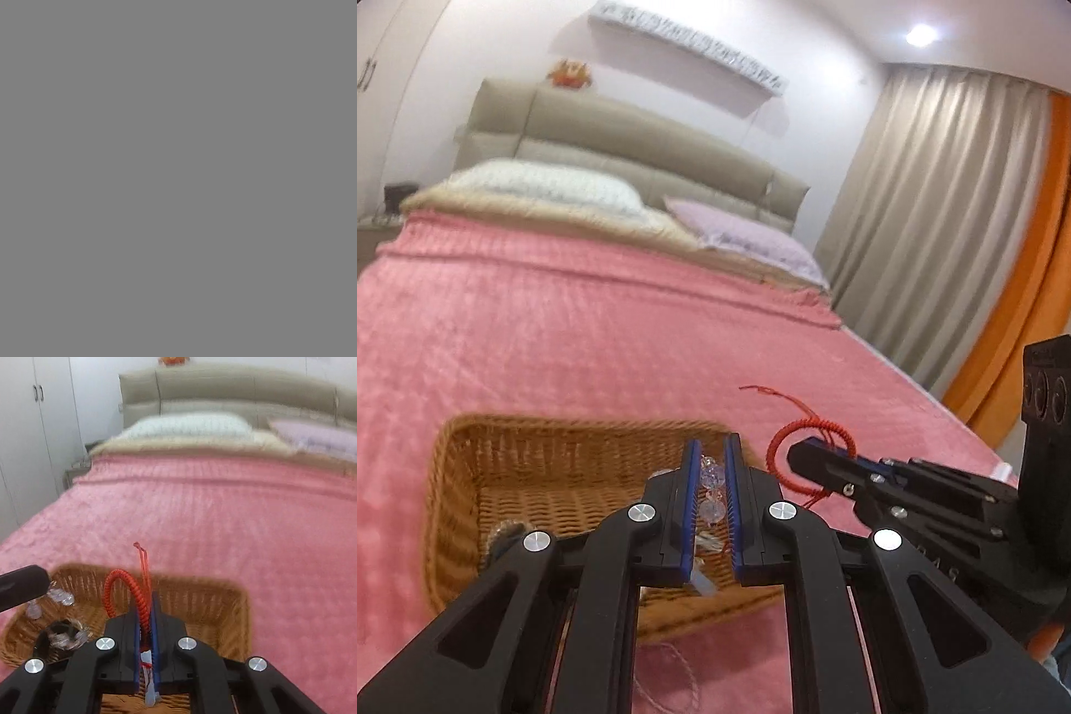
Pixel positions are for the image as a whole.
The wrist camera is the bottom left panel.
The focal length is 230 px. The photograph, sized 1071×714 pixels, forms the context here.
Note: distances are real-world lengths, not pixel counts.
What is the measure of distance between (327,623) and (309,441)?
3.082 feet

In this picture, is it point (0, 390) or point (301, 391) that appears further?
point (301, 391)

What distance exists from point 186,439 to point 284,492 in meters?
0.524

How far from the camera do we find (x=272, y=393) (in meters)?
1.236

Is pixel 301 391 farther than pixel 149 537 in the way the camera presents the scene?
Yes

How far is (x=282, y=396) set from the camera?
1.230 meters

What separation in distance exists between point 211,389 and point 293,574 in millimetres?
1398

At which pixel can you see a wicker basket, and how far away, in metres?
[219, 611], 0.286 metres

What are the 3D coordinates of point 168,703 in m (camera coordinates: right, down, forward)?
(-0.004, 0.185, 0.200)

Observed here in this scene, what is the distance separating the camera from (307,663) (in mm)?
231

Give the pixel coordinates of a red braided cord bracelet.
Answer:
(123, 589)

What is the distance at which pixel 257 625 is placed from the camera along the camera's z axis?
11.61 inches

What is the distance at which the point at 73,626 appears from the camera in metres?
0.237

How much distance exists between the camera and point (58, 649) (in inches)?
8.16

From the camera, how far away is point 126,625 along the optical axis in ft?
0.300

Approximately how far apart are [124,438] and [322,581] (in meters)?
1.053

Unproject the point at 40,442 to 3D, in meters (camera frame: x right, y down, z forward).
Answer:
(-0.962, -0.687, 1.318)

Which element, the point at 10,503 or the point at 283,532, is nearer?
the point at 283,532

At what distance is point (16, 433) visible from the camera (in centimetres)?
107.2
